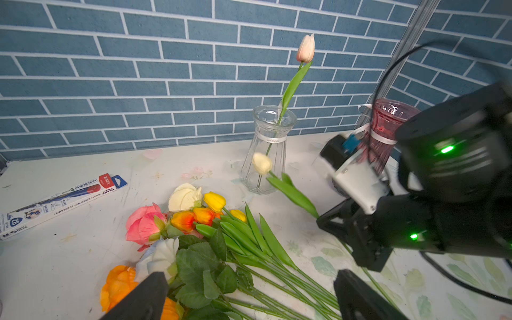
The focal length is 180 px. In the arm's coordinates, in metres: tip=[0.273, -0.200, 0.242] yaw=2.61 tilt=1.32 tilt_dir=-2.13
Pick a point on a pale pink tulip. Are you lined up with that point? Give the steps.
Pale pink tulip: pixel (306, 49)
Where the gripper would land, going straight down: below the picture
Gap right in the picture ≈ 0.095 m
Gap up in the picture ≈ 0.341 m
Picture right, in the arm's axes = (cos(yaw), sin(yaw)) = (cos(2.61), sin(2.61)) = (-0.862, 0.507)
Picture up, in the arm's axes = (-sin(yaw), cos(yaw)) = (-0.507, -0.862)
Move = gap right × picture right + gap up × picture up = 0.095 × (-0.862, 0.507) + 0.341 × (-0.507, -0.862) = (-0.255, -0.246) m
Target = tip + move = (0.273, -0.200) + (-0.255, -0.246) = (0.018, -0.446) m
Length of the move = √((-0.255)² + (-0.246)²) = 0.354 m
Lined up (within 0.02 m)? 0.354 ≥ 0.02, so no
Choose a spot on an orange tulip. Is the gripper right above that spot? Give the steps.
Orange tulip: pixel (184, 219)
Where the gripper would land, going straight down: below the picture
Gap right in the picture ≈ -0.092 m
Gap up in the picture ≈ 0.144 m
Picture right, in the arm's axes = (cos(yaw), sin(yaw)) = (cos(2.61), sin(2.61)) = (-0.862, 0.507)
Picture up, in the arm's axes = (-sin(yaw), cos(yaw)) = (-0.507, -0.862)
Move = gap right × picture right + gap up × picture up = -0.092 × (-0.862, 0.507) + 0.144 × (-0.507, -0.862) = (0.006, -0.171) m
Target = tip + move = (0.273, -0.200) + (0.006, -0.171) = (0.279, -0.371) m
Length of the move = √(0.006² + (-0.171)²) = 0.171 m
Lined up (within 0.02 m)? 0.171 ≥ 0.02, so no
